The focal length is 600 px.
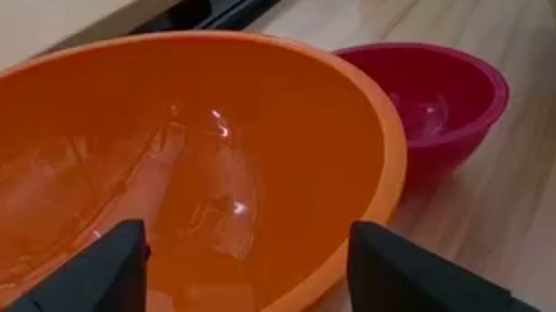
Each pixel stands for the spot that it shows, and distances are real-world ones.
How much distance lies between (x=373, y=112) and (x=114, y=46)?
0.149 metres

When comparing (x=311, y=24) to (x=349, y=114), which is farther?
(x=311, y=24)

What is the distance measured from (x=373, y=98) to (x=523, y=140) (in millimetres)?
180

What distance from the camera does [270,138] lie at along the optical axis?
28.2cm

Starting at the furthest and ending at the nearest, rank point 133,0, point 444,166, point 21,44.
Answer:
1. point 133,0
2. point 21,44
3. point 444,166

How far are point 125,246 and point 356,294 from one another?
0.134ft

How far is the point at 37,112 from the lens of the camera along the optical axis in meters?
0.291

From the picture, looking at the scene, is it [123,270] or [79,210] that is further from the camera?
[79,210]

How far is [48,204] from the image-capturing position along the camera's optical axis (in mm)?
285

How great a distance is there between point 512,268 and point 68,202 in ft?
0.697

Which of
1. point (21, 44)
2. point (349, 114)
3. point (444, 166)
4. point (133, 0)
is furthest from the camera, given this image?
point (133, 0)

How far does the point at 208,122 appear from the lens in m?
0.301

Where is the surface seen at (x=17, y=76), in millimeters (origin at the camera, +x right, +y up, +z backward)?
(-131, 40, -285)

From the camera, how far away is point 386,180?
0.613 ft

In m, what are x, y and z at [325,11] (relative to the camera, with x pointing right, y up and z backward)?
(0.043, 0.137, -0.573)

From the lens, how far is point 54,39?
48.1 centimetres

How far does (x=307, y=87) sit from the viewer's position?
0.264 m

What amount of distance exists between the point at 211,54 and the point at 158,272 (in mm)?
111

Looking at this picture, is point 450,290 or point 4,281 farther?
point 4,281

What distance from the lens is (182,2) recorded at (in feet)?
2.039

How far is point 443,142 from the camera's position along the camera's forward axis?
29.4 cm

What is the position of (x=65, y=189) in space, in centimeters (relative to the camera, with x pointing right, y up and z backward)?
(-10.8, -1.7, -29.1)

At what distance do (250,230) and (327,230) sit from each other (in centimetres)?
5.4
